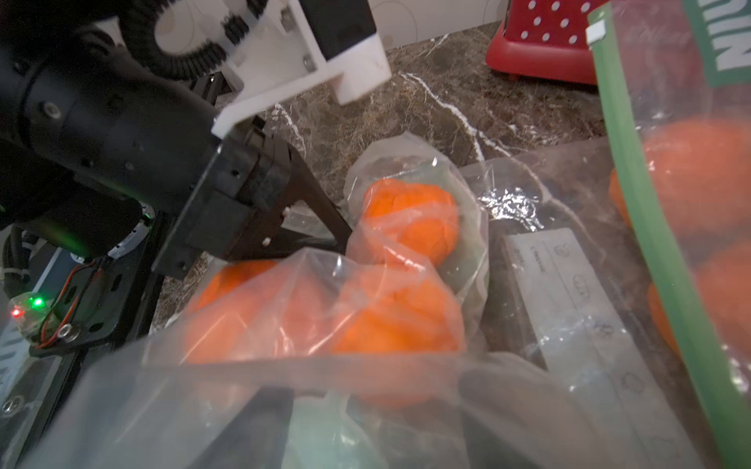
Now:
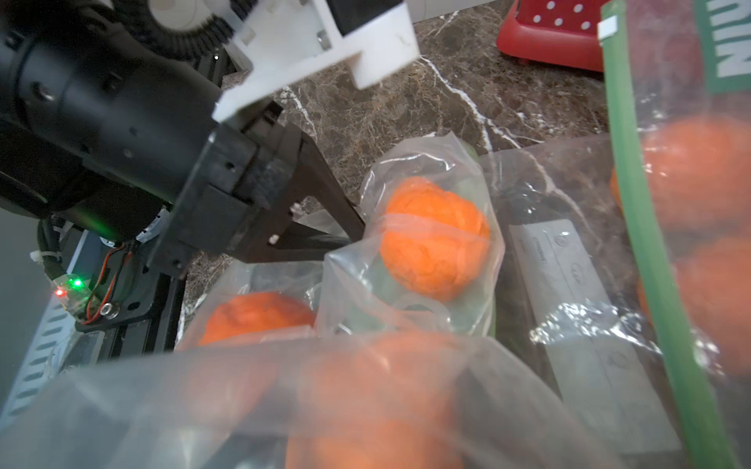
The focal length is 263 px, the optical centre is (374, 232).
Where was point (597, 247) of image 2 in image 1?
[601, 258]
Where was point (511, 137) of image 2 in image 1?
[504, 148]
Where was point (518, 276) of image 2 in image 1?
[512, 288]
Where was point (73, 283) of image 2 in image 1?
[33, 302]
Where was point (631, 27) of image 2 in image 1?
[620, 29]
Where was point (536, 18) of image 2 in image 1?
[524, 34]
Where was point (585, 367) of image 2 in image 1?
[598, 393]
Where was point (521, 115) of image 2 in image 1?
[513, 127]
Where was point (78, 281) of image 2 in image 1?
[38, 301]
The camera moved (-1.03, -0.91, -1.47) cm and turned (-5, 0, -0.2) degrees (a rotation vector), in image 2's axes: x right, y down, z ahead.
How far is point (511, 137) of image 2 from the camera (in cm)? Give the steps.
Match in image 1: (504, 148)
Lens distortion: small
Without the rotation = (504, 148) rotated by (5, 0, 0.2) degrees = (509, 122)
Parallax in y = 122 - 137 = -15 px
Pixels from centre = 122 - 232 = -110 px
Depth = (focal length × move down - pixels from centre × move ahead) / parallax = (263 × (-0.91) - (-110) × (-1.47)) / (-15) = (-239.33 - 161.7) / (-15) = -401.03 / (-15) = 26.7 cm
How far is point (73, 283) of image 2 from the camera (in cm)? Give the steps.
Match in image 1: (33, 302)
Lens distortion: small
Without the rotation = (33, 302) rotated by (5, 0, 0.2) degrees = (39, 277)
Parallax in x = 39 - 73 = -34 px
Pixels from centre = 39 - 374 = -335 px
Depth = (focal length × move right - pixels from centre × move ahead) / parallax = (263 × (-1.03) - (-335) × (-1.47)) / (-34) = (-270.89 - 492.45) / (-34) = -763.34 / (-34) = 22.5 cm
